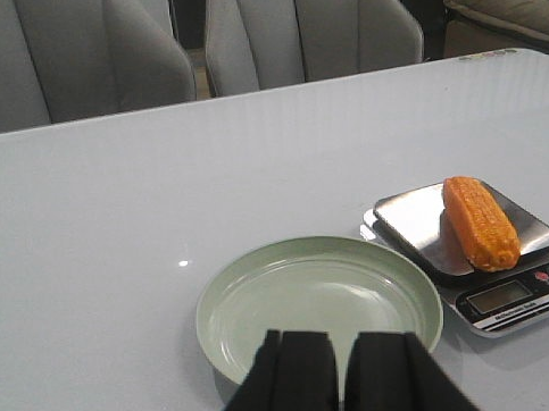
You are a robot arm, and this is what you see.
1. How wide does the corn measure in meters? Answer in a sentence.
To grasp the corn, the gripper must open about 0.045 m.
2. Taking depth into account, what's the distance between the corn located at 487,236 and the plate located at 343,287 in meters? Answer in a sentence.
The straight-line distance between the corn located at 487,236 and the plate located at 343,287 is 0.136 m.
